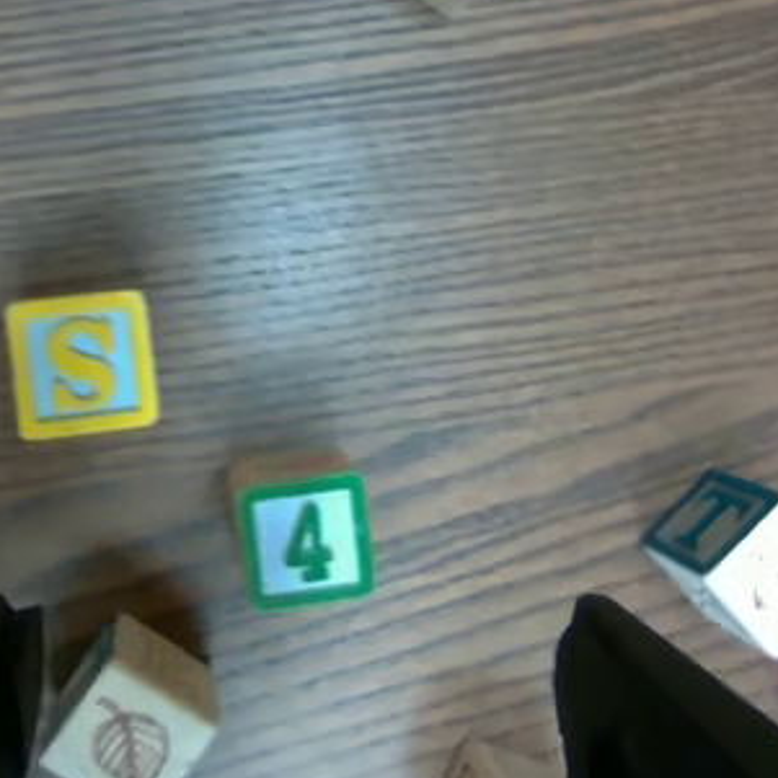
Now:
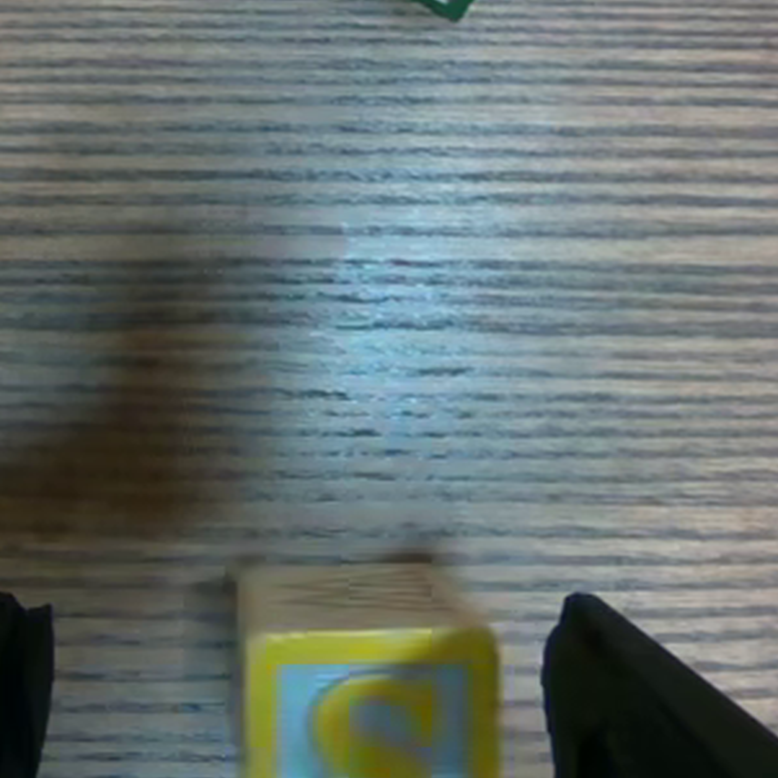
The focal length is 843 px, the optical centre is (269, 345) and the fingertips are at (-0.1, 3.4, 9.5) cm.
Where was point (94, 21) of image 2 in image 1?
out of view
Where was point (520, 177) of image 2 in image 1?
[164, 45]
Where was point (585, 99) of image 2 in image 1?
out of view
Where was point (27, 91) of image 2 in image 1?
out of view
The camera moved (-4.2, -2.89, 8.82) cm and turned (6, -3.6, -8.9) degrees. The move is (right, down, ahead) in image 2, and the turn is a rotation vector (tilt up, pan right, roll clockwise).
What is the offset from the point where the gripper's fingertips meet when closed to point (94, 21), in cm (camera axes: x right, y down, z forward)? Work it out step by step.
In image 1: out of view, so can't triangulate
Depth ~ 12.7 cm
Right of the camera = (x - centre x) * depth / focal length = (94 - 269) * 12.7 / 843 = -2.6 cm
Down from the camera = (y - centre y) * depth / focal length = (21 - 345) * 12.7 / 843 = -4.9 cm
From the fingertips = (right, down, depth) - fingertips = (-2.6, -4.9, 12.7) - (-0.1, 3.4, 9.5) = (-2.5, -8.3, 3.2) cm
Would the fingertips close on that exact spot? no
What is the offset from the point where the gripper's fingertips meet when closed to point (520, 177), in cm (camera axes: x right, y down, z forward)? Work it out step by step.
In image 1: (164, 45)
Lens distortion: small
Corrected for the turn = (164, 45) rotated by (-6, 3.6, 8.9) degrees = (259, 134)
Disparity in x = 259 - 520 = -261 px
Pixels from centre = 259 - 269 = -10 px
Depth = (focal length * move right - pixels from centre * move ahead) / disparity = (843 * (-4.2) - (-10) * 8.82) / (-261) = (-3540.6 - (-88.2)) / (-261) = -3452.4 / (-261) = 13.2 cm
Right of the camera = (x - centre x) * depth / focal length = (520 - 269) * 13.2 / 843 = 3.9 cm
Down from the camera = (y - centre y) * depth / focal length = (177 - 345) * 13.2 / 843 = -2.6 cm
From the fingertips = (right, down, depth) - fingertips = (3.9, -2.6, 13.2) - (-0.1, 3.4, 9.5) = (4.0, -6.0, 3.7) cm
Would the fingertips close on that exact spot? no
